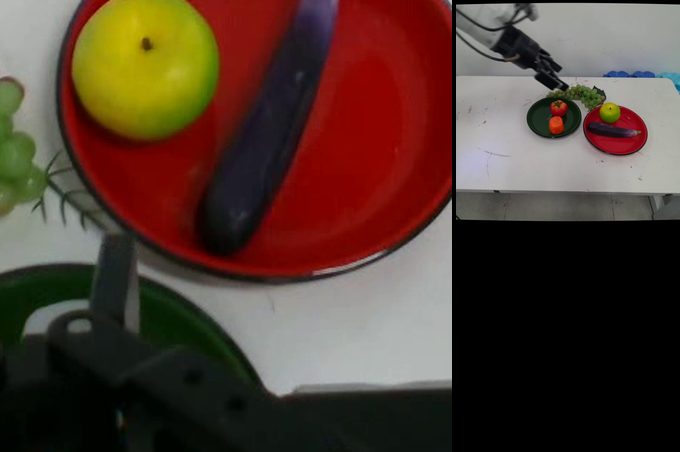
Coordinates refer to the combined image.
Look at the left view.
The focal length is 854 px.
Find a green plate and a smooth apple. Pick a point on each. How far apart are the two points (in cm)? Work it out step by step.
Green plate: pixel (14, 308), depth ≈ 45.2 cm
Smooth apple: pixel (146, 63), depth ≈ 45.8 cm
Gap across the image ≈ 14.7 cm
Depth gap = 45.8 − 45.2 = 0.6 cm
Distance = √(gap across the image² + depth gap²) = √(14.7² + 0.6²) = 14.7 cm
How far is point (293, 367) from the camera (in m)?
0.457
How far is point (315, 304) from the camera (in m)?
0.473
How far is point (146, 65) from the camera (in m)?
0.458
